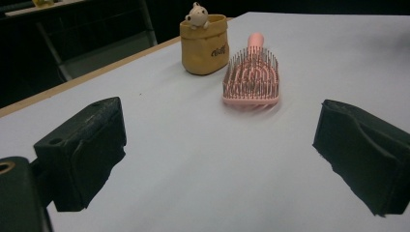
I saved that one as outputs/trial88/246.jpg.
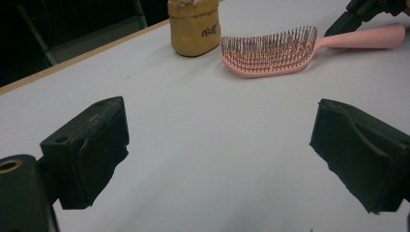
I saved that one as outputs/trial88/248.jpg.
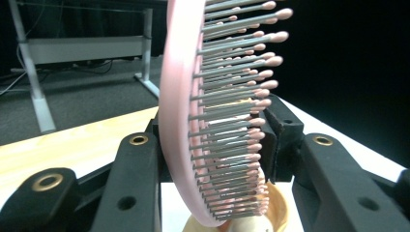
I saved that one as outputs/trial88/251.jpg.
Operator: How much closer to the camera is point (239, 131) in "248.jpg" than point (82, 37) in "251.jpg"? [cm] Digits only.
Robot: 119.3
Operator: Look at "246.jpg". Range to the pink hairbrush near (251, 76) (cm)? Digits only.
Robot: 26.5
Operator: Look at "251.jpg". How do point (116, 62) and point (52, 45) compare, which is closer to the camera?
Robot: point (52, 45)
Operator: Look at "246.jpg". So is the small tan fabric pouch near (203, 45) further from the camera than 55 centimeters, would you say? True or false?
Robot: False.
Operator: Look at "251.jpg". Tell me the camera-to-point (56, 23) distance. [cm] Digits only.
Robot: 127.0
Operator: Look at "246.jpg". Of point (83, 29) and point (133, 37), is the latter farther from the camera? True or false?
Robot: True.
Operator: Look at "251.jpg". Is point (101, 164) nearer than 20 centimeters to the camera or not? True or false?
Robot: False.
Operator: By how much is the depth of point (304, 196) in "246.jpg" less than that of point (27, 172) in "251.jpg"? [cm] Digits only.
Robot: 7.9
